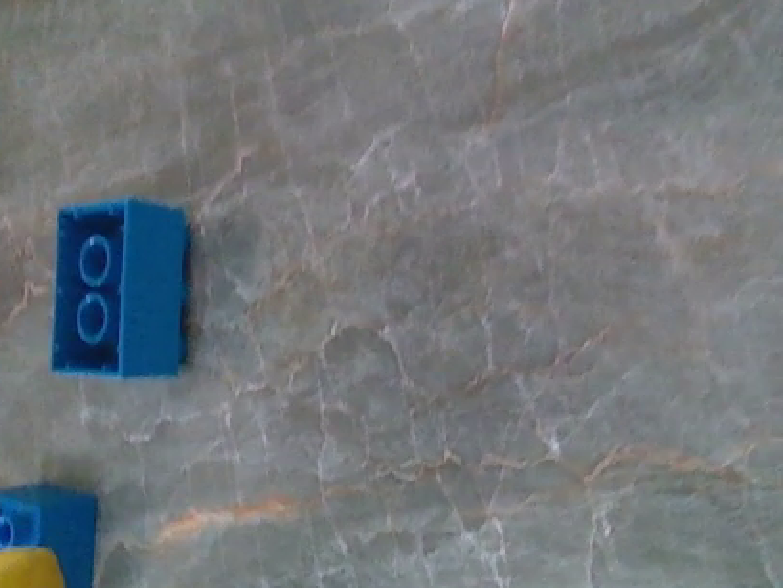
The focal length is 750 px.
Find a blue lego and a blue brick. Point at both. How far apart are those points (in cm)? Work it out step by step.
Blue lego: pixel (121, 251), depth: about 20.5 cm
Blue brick: pixel (29, 516), depth: about 21.9 cm
Offset across the image: about 8.4 cm
Depth offset = 21.9 - 20.5 = 1.4 cm
Straight-line distance = sqrt(offset across the image^2 + depth offset^2) = sqrt(8.4^2 + 1.4^2) = 8.5 cm
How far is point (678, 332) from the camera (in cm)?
14.8
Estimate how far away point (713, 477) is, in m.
0.143
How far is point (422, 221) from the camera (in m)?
0.179
